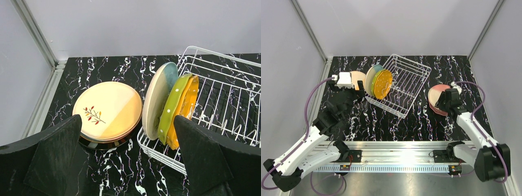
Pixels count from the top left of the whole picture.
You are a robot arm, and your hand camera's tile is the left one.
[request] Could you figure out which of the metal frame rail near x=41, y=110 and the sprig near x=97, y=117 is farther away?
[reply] the metal frame rail
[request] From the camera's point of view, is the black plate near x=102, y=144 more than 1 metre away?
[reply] nope
